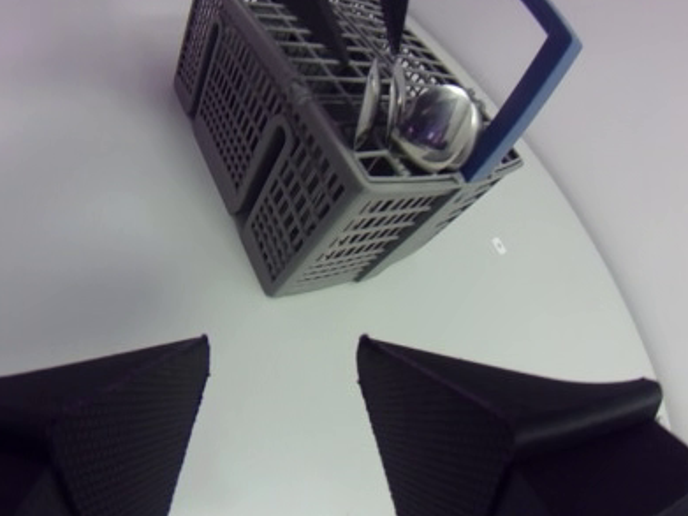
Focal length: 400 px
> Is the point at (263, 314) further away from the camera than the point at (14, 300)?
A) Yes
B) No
A
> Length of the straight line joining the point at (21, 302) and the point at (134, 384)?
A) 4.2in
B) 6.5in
B
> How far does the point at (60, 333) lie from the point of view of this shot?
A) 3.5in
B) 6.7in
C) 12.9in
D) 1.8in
B
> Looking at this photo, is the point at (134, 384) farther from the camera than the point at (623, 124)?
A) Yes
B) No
B
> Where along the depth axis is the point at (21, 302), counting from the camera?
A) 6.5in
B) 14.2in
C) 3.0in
A
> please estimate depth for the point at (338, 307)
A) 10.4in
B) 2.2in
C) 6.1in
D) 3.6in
A
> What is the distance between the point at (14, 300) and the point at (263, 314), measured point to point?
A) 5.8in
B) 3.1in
A
